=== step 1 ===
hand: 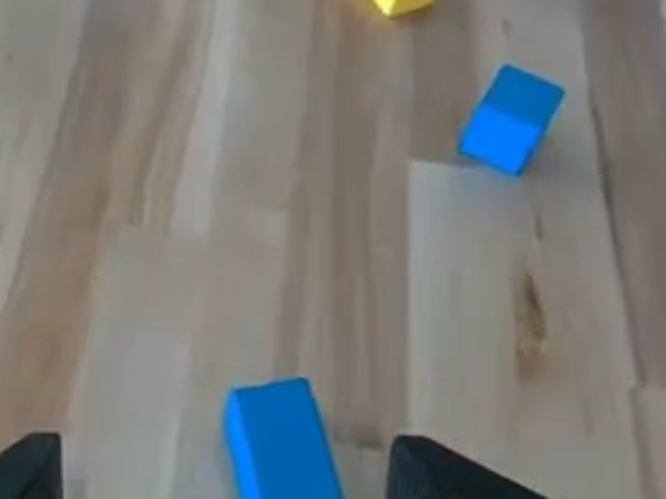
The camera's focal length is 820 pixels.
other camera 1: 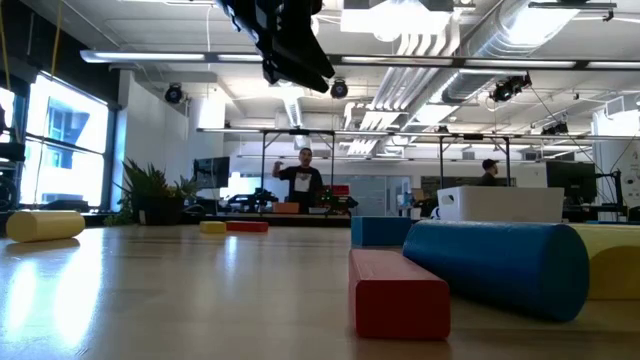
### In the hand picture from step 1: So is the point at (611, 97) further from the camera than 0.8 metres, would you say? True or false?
False.

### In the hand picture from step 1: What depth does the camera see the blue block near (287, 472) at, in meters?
0.276 metres.

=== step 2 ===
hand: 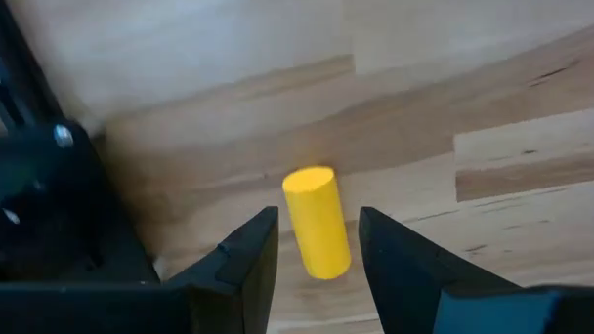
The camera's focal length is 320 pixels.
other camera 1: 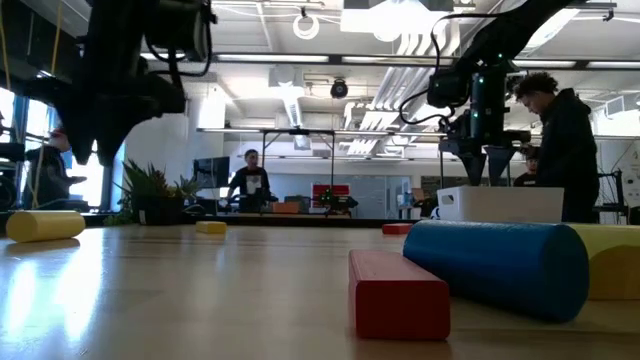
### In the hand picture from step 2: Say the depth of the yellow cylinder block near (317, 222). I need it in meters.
0.178 metres.

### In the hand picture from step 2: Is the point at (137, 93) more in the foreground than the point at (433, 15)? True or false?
False.

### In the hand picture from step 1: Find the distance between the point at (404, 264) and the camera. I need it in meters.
0.367 metres.

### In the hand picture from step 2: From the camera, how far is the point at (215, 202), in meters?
0.216 metres.

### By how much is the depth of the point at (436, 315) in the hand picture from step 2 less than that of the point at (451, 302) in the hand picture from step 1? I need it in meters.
0.299 metres.

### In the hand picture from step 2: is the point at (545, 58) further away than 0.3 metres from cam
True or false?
False.

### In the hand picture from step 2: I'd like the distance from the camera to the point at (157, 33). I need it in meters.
0.173 metres.

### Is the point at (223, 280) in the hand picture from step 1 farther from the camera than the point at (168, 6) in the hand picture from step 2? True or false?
True.

